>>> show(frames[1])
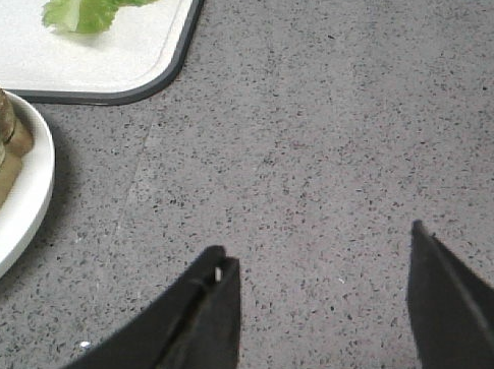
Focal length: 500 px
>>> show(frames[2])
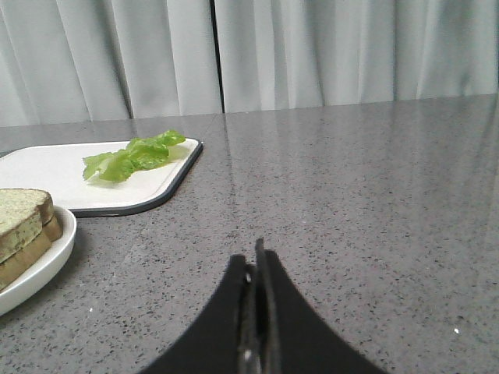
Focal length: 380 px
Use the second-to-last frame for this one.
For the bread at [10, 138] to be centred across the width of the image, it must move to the right.
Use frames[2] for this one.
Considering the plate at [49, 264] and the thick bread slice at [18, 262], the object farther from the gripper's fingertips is the thick bread slice.
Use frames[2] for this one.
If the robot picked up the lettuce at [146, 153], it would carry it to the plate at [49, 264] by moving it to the left in the frame.
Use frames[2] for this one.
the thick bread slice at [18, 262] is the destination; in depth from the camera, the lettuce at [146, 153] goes closer
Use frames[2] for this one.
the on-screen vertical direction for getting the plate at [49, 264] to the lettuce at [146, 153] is up
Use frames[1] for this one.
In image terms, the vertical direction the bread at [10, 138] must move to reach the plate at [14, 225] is down.
